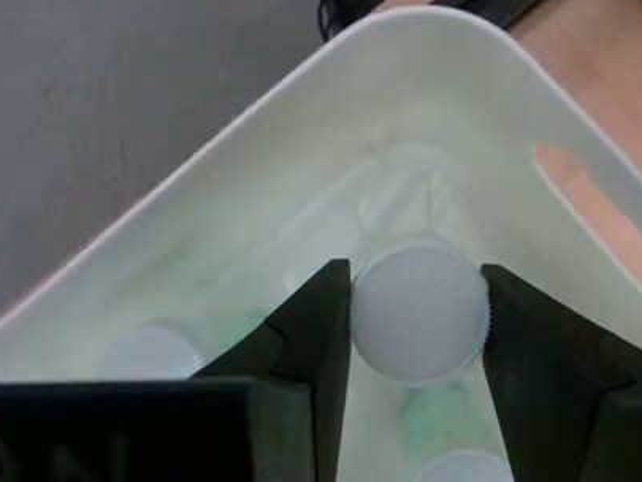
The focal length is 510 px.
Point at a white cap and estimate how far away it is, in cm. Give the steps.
Position in the image: (419, 305)
Endpoints: (420, 241), (420, 384)
Apparent span = 384 − 241 = 143 px
True span ≈ 2.5 cm
Depth = focal length × true span ÷ apparent span = 510 × 2.5 ÷ 143 = 8.9 cm
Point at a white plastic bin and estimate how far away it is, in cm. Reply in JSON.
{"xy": [376, 156], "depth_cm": 17.4}
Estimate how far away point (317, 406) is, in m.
0.061
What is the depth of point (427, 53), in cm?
11.3
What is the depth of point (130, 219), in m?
0.098
